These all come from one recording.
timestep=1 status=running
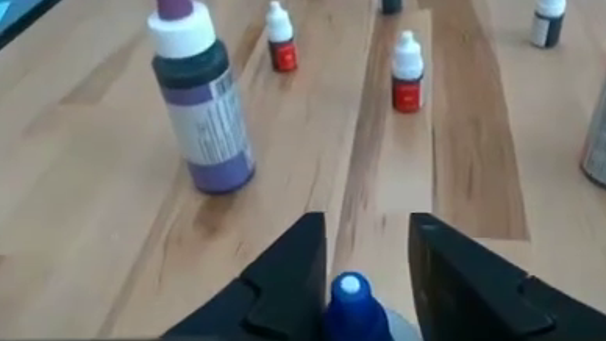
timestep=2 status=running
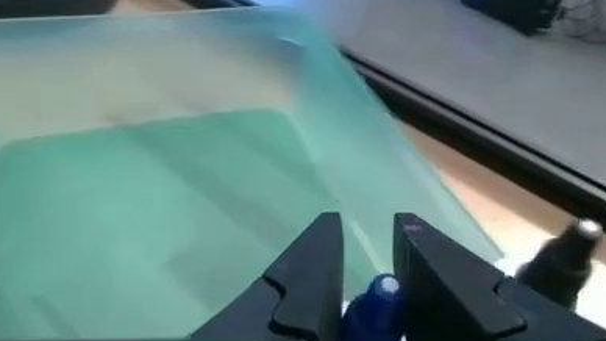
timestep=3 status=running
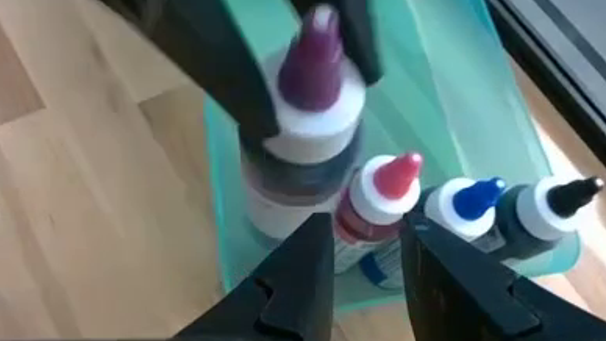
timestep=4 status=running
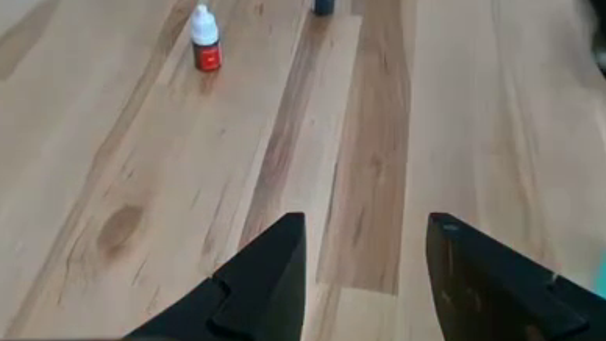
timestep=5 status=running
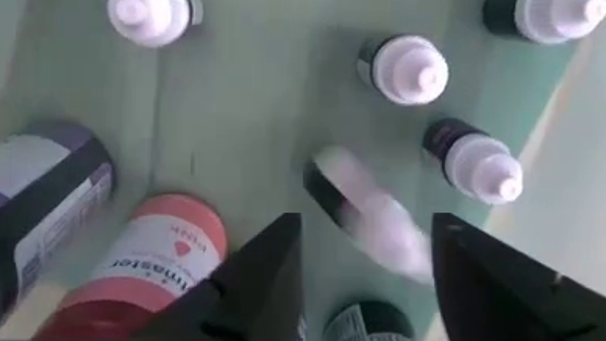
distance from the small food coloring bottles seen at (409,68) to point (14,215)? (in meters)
Roughly 0.098m.
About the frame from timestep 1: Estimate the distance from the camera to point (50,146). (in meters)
Roughly 0.325m.
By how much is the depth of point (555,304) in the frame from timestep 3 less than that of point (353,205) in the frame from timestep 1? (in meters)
0.190m.
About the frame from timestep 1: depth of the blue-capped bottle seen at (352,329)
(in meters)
Roughly 0.081m.
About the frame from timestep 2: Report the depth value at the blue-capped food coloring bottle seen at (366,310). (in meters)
Roughly 0.095m.
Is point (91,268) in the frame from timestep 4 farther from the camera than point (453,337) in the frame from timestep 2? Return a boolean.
True
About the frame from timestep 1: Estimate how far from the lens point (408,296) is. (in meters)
Roughly 0.214m.
